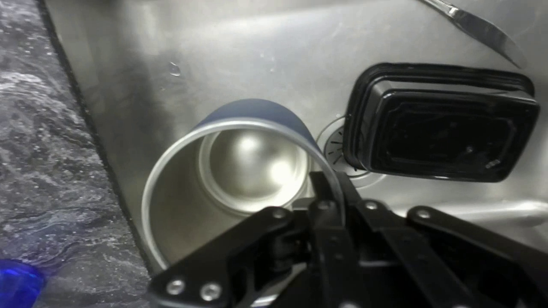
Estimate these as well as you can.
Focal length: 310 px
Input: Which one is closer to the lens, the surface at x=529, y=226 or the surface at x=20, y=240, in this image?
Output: surface at x=20, y=240
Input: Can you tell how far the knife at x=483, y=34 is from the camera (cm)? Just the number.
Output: 35.6
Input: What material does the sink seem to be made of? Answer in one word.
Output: Metal
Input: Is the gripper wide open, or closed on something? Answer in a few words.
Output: Closed on a rim
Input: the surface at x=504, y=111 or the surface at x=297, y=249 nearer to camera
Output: surface at x=297, y=249
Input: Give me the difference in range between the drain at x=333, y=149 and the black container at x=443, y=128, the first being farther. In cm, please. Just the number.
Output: 7.8
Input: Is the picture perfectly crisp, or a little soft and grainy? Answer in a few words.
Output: A little soft and grainy
